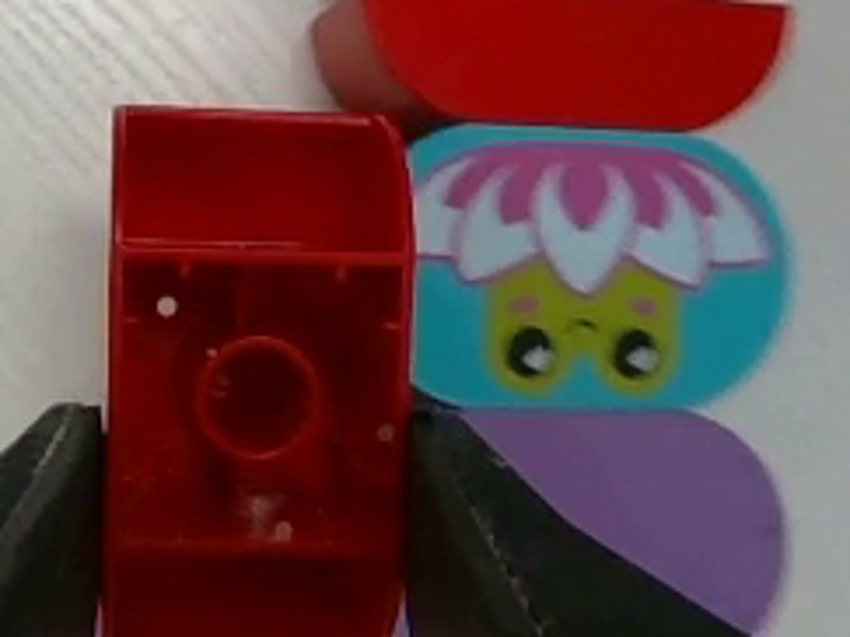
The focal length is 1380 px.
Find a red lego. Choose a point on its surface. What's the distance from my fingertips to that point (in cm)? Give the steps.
Where the fingertips would meet: pixel (250, 439), depth ~ 14.9 cm
Red lego: pixel (257, 278), depth ~ 14.5 cm
Ahead = object depth - fingertip depth = 14.5 - 14.9 = -0.4 cm
Right of the fingertips ~ 0.1 cm
Down from the fingertips ~ -1.7 cm
Straight-line distance = sqrt(ahead**2 + right**2 + down**2) = sqrt((-0.4)**2 + 0.1**2 + (-1.7)**2) = 1.7 cm
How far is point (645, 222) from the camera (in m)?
0.188
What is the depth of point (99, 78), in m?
0.207
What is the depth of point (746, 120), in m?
0.225
